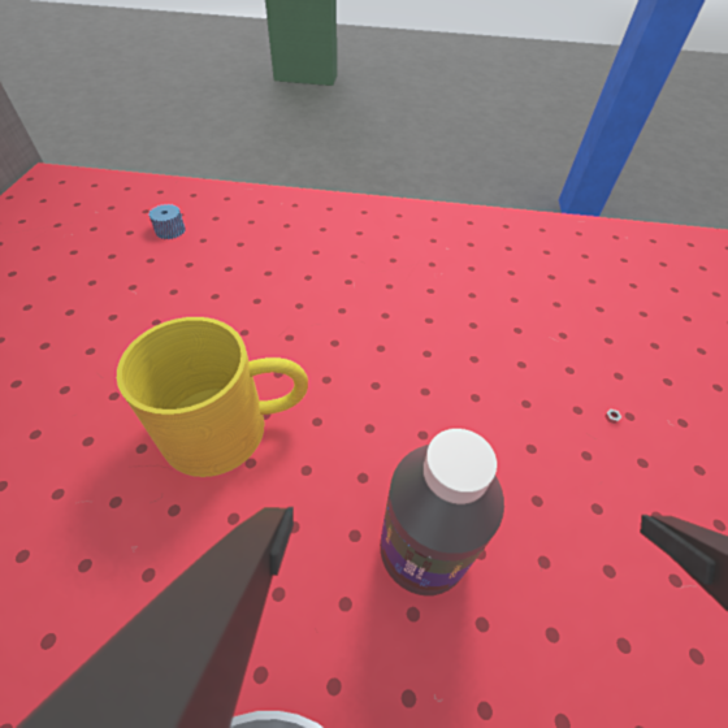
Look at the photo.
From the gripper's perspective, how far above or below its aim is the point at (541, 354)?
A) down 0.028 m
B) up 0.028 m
B)
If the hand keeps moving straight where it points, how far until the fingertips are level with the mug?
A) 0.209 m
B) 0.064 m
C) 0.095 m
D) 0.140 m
A)
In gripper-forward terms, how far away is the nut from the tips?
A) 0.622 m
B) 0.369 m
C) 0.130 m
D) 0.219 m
D)
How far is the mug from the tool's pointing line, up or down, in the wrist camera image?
Up 0.016 m.
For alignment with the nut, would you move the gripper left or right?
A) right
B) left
A)
